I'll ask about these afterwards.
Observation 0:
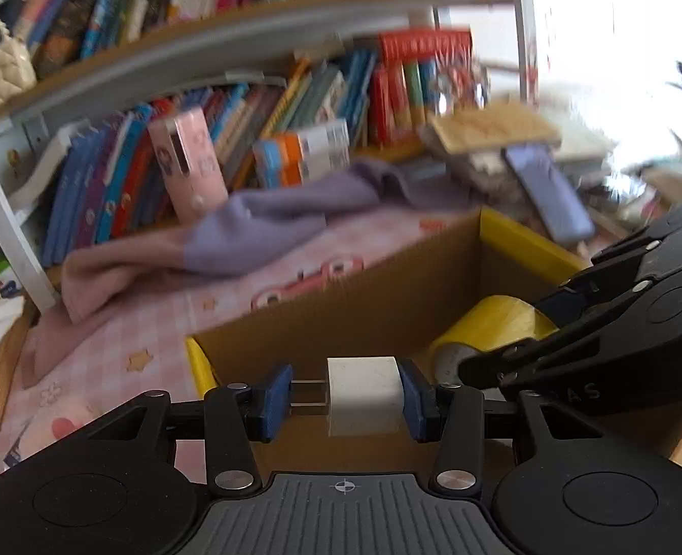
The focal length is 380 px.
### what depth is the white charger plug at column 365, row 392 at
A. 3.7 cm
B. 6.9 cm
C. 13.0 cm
C.

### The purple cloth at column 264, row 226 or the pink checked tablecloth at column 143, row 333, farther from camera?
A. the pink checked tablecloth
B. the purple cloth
B.

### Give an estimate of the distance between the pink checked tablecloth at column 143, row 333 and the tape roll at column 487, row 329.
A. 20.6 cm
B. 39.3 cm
B.

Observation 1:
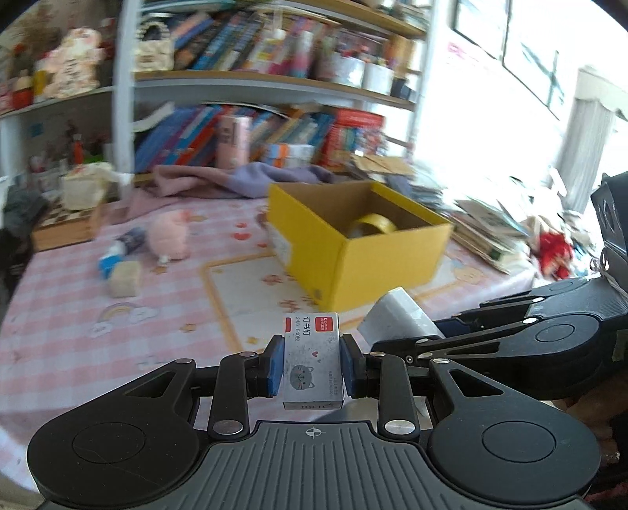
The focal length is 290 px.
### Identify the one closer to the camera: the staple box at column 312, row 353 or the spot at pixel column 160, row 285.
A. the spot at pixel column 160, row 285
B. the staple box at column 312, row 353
B.

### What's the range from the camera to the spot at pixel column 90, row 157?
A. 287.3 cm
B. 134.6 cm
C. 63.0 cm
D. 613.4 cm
C.

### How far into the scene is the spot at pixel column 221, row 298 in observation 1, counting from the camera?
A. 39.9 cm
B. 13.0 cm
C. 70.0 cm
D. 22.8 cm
A.

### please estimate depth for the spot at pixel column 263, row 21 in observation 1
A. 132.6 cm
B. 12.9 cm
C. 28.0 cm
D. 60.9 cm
D.

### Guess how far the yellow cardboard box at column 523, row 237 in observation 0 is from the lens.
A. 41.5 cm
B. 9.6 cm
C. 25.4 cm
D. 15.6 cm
C.

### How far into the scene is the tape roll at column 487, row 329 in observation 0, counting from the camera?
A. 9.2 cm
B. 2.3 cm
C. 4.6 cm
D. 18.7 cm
D.

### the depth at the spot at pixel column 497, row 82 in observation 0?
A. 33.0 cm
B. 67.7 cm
B.

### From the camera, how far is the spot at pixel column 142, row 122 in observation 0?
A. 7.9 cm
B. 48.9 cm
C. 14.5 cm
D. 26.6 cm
B.

